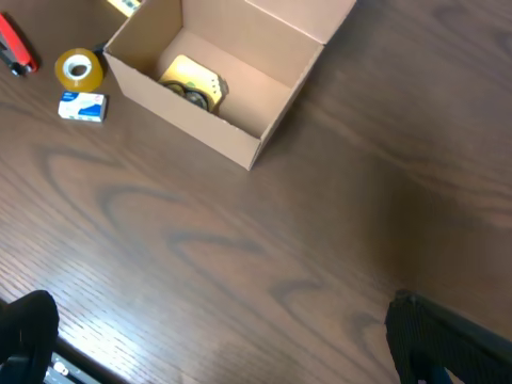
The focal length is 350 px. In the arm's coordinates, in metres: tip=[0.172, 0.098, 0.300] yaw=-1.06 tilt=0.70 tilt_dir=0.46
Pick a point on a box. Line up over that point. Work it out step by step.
Box: at (197, 112)
Going straight down, the gripper lands at: (205, 294)
Error right in the image ~ -0.012 m
Error up in the image ~ 0.182 m
Image right, in the arm's axes = (cos(yaw), sin(yaw)) = (cos(-1.06), sin(-1.06)) = (0.489, -0.872)
Image up, in the arm's axes = (-sin(yaw), cos(yaw)) = (0.872, 0.489)
Move = error right * image right + error up * image up = -0.012 * (0.489, -0.872) + 0.182 * (0.872, 0.489) = (0.153, 0.099) m
Goal = tip + move = (0.172, 0.098) + (0.153, 0.099) = (0.325, 0.197) m
Length of the move = sqrt(0.153**2 + 0.099**2) = 0.182 m
Lined up before moving (within 0.02 m)? 0.182 >= 0.02, so no
